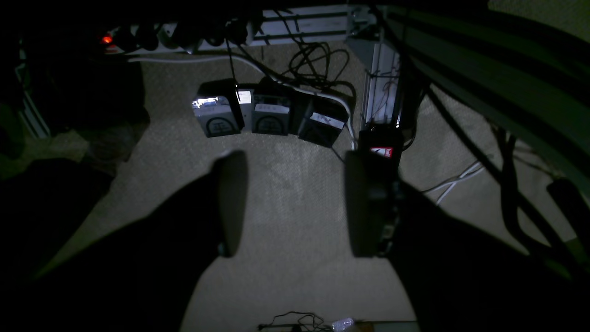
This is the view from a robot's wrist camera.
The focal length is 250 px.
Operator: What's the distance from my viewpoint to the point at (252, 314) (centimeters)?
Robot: Approximately 116.9 cm
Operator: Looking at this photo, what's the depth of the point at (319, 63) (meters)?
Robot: Approximately 0.572 m
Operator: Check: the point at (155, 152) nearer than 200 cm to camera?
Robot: Yes
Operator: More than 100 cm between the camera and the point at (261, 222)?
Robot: No
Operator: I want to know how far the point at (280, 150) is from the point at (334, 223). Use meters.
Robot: Approximately 0.328 m
